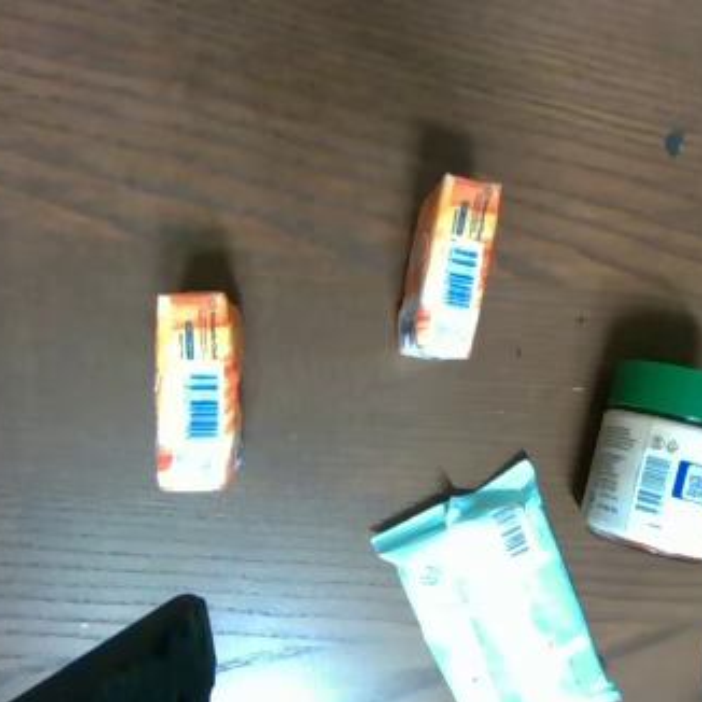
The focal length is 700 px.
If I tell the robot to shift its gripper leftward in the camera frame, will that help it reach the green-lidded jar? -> No.
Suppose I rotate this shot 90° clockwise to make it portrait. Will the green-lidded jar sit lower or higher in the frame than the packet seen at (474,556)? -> Lower.
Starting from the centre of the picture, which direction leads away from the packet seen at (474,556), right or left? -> Left.
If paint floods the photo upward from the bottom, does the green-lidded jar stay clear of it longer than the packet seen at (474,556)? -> Yes.
